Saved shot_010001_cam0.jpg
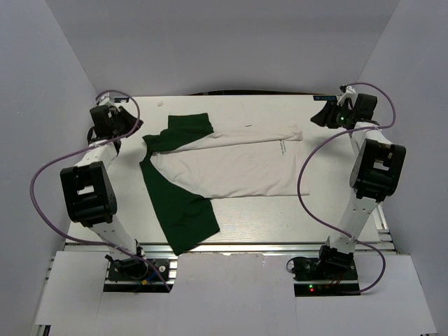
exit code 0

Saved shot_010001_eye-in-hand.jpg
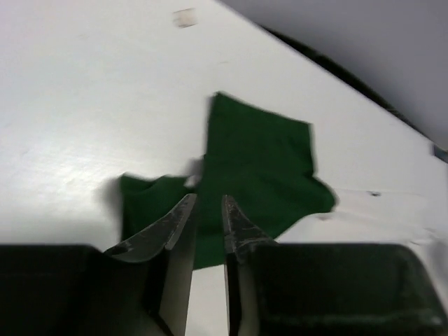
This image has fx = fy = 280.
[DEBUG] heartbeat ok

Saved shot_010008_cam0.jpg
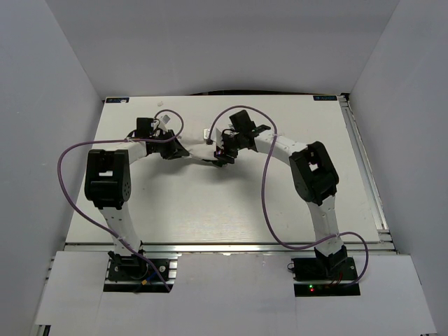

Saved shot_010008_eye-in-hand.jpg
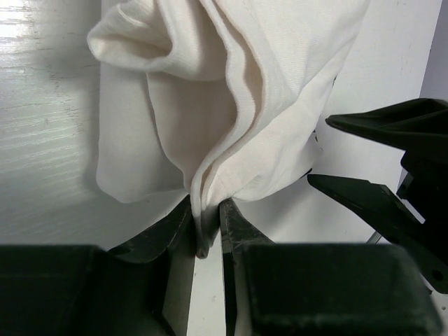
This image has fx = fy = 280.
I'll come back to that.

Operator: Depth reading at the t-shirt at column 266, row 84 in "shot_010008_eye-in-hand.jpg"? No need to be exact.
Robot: Around 12 cm.
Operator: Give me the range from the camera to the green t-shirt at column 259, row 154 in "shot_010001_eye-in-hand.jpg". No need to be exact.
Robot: Around 36 cm.
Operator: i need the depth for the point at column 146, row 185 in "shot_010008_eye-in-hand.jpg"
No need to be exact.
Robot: Around 16 cm.
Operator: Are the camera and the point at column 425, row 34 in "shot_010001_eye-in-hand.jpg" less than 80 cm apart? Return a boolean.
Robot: True
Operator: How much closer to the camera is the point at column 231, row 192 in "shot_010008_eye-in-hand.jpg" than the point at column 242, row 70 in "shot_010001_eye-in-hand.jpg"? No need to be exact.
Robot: 22 cm.
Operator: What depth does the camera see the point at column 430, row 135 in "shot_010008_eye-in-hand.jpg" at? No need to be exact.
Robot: Around 17 cm.
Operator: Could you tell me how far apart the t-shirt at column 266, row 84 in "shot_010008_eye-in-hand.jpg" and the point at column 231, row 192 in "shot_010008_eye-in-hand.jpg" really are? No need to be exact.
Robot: Around 6 cm.
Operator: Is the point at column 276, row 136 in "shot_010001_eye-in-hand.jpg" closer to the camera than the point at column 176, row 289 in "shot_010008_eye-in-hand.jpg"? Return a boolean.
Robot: False
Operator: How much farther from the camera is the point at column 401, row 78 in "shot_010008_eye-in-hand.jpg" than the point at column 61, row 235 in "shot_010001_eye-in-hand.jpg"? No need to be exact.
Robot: 25 cm.
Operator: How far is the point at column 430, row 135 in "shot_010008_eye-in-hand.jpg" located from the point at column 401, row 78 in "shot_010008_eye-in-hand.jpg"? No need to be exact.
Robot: Around 39 cm.
